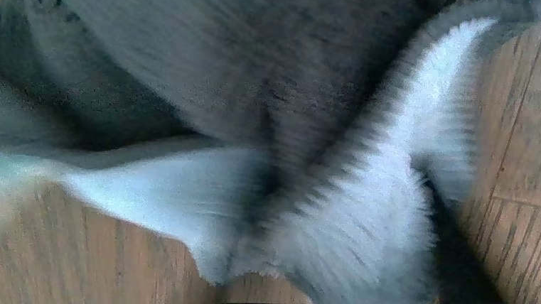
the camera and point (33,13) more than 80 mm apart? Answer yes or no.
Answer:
Yes
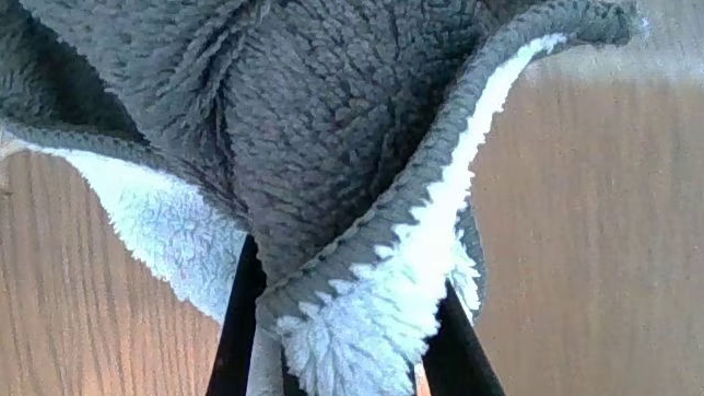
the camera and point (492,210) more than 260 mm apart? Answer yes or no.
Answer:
Yes
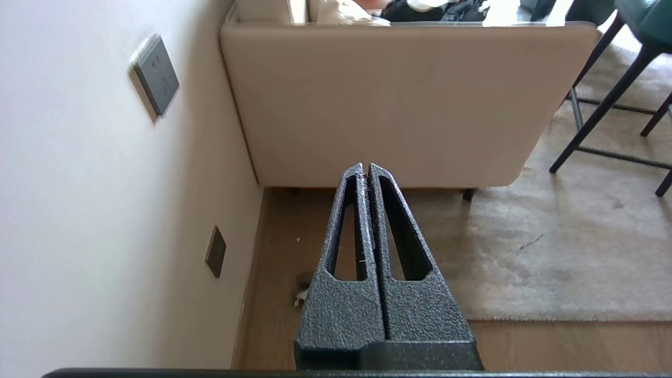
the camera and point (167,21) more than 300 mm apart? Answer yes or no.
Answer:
Yes
